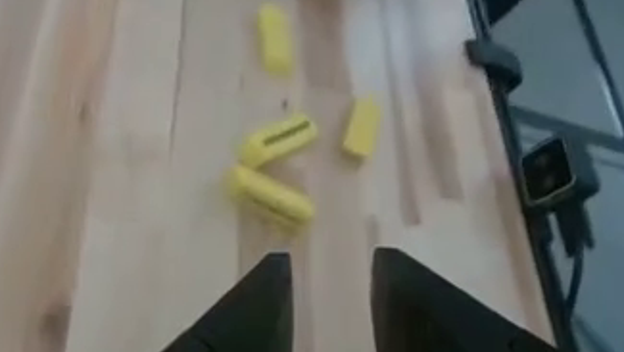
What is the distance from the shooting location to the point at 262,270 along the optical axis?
95 millimetres

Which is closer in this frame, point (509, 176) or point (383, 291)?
point (383, 291)

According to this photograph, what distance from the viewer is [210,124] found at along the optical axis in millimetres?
399

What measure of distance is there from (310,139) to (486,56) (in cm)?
22.8

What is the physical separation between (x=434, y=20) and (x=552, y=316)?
27.5 centimetres

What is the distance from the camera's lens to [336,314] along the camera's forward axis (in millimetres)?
374

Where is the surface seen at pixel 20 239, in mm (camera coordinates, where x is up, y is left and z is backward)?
(-32, 149, -309)

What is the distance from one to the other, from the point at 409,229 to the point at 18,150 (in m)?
0.254

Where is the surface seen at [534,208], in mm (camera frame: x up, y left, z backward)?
(-25, -169, -483)

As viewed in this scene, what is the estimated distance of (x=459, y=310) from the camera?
0.081 metres

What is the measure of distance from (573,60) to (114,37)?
2.353 metres

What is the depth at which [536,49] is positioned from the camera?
2.362 meters

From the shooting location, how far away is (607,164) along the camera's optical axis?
218.9 centimetres

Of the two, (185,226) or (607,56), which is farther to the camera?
(607,56)

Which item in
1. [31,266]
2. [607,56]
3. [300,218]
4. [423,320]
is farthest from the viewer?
[607,56]

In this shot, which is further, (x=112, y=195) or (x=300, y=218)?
(x=300, y=218)

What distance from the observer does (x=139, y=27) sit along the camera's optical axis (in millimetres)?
410

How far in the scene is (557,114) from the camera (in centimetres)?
221.2

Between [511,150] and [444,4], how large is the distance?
0.524 feet

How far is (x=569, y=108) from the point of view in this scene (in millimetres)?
2255

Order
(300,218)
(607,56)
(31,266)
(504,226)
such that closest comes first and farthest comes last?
(31,266), (300,218), (504,226), (607,56)

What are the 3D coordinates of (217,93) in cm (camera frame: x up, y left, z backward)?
(5.5, 6.3, -41.4)

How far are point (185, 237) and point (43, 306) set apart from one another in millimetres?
85
